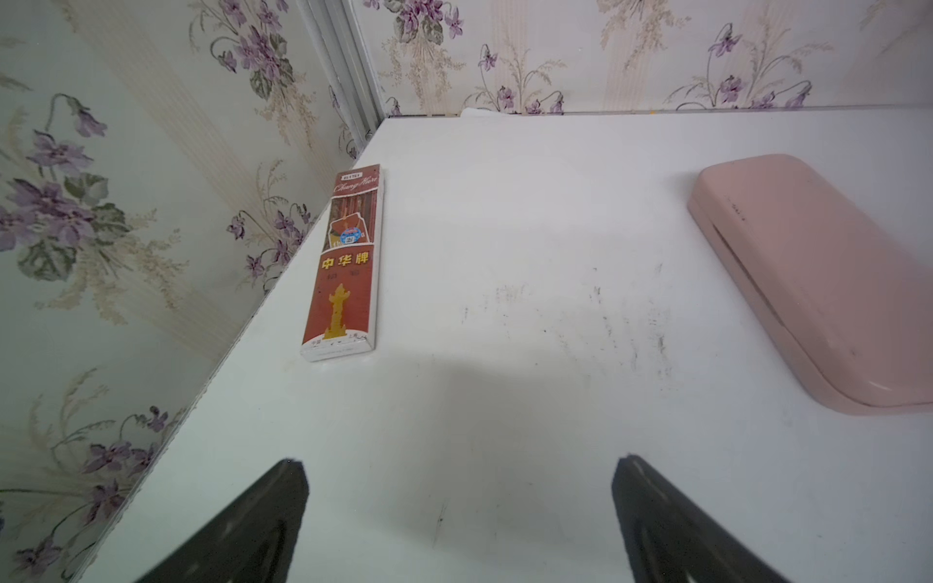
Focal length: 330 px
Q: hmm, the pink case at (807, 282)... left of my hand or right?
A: right
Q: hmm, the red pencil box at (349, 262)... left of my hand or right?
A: left
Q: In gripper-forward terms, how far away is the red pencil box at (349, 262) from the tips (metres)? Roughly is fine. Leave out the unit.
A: 0.18
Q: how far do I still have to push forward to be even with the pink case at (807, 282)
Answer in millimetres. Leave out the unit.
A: 96
